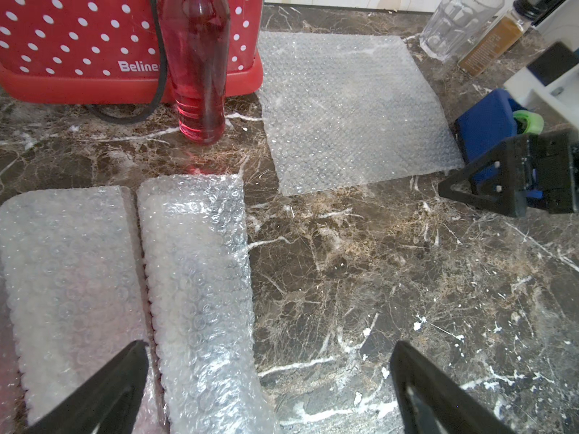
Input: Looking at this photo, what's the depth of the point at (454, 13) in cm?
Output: about 41.9 cm
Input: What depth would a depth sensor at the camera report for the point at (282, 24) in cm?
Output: about 39.2 cm
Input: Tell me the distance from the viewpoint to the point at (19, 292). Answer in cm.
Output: about 14.0 cm
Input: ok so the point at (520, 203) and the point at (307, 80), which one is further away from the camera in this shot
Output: the point at (307, 80)
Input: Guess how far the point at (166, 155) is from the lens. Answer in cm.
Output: about 26.9 cm
